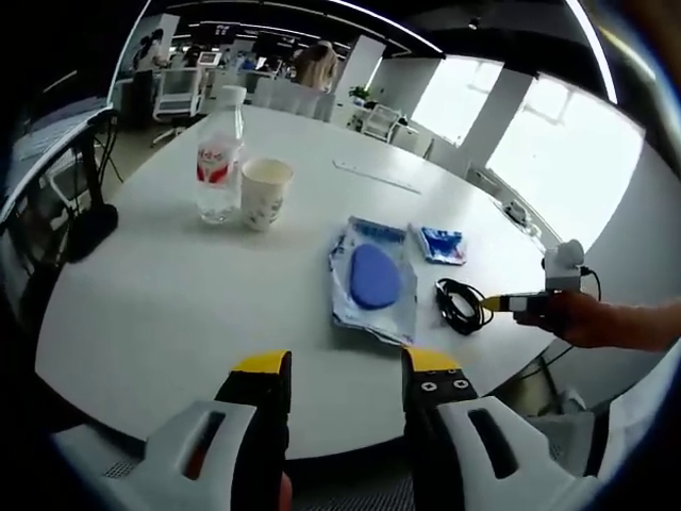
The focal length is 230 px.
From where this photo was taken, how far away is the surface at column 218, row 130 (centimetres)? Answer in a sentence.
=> Measured from the camera, the surface at column 218, row 130 is 18.0 centimetres away.
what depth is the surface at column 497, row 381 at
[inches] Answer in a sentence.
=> The surface at column 497, row 381 appears at a camera distance of 9.3 inches.
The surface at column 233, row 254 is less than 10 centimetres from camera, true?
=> No
